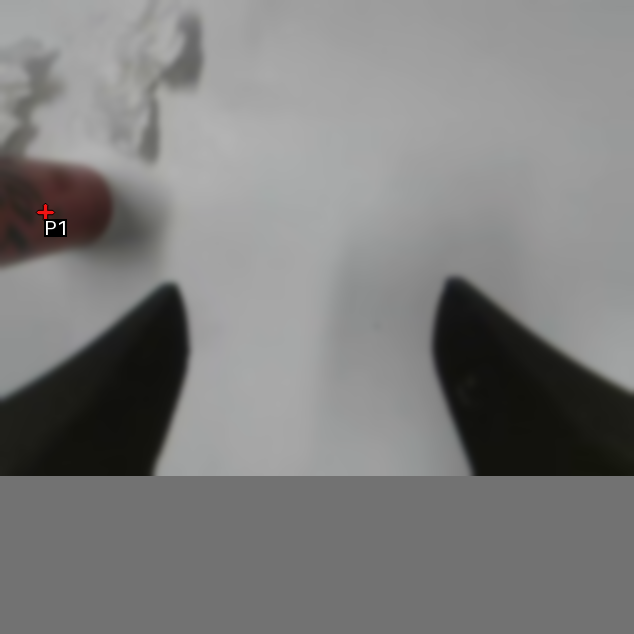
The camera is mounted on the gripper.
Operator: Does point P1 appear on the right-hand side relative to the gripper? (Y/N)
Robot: N
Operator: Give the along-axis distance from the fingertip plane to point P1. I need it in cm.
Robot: 10.9
